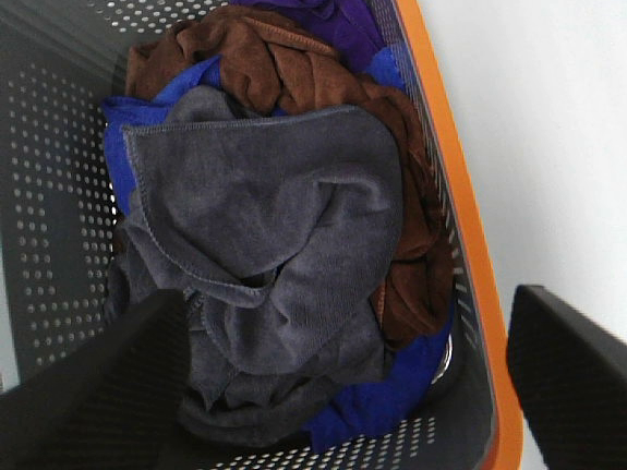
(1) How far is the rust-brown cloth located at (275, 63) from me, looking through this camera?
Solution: 408mm.
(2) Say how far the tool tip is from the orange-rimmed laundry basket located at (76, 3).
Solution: 375mm.
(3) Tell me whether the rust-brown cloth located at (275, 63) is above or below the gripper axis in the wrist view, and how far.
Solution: Up 13mm.
